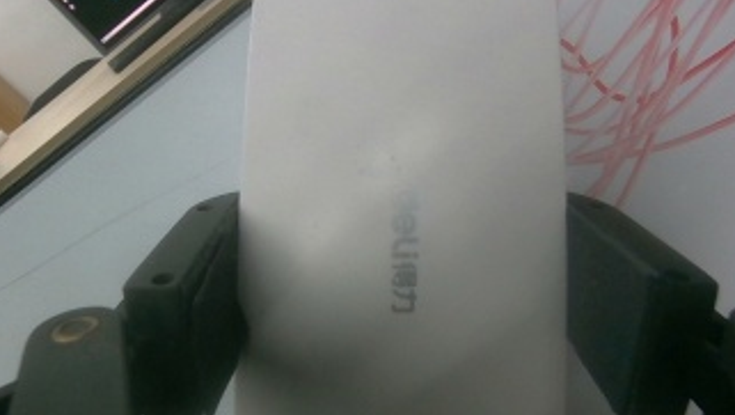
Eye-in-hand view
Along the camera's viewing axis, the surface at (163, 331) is seven centimetres out.
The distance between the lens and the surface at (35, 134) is one hundred thirty-three centimetres.
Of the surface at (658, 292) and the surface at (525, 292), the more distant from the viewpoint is the surface at (525, 292).
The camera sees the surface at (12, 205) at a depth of twelve centimetres.
